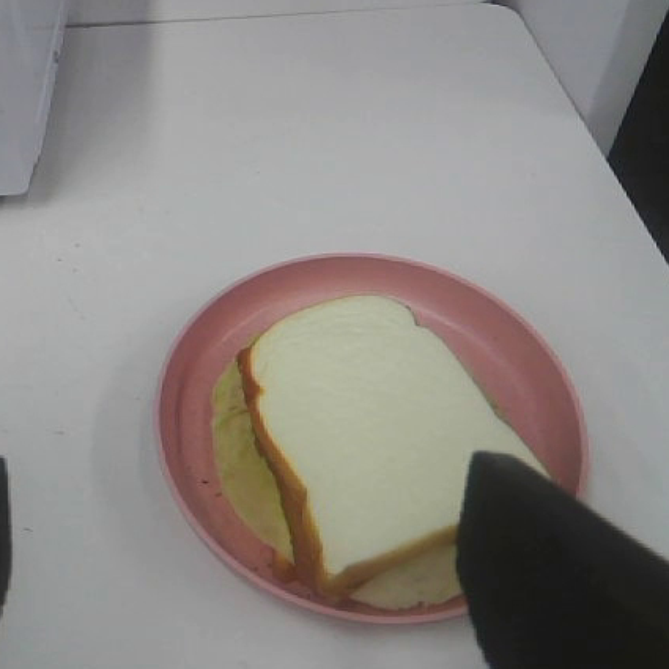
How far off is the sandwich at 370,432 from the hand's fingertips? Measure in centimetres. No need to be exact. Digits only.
24

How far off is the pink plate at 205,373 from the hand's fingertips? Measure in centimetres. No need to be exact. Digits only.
30

